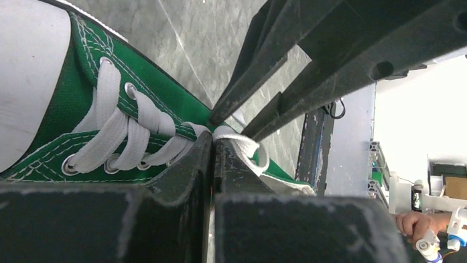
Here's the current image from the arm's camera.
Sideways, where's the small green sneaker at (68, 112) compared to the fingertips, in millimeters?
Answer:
Left 57 mm
